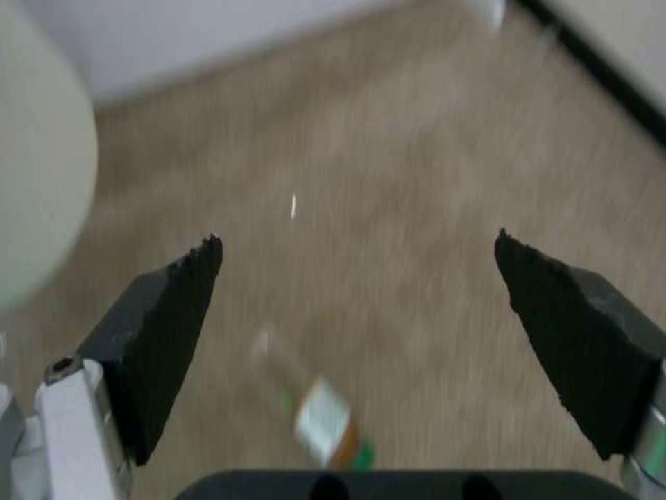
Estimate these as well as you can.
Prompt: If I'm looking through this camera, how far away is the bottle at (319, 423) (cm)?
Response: 33.8 cm

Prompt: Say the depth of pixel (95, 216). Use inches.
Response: 17.2 in

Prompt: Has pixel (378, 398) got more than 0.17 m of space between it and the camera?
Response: yep

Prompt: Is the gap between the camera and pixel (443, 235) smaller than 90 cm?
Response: yep

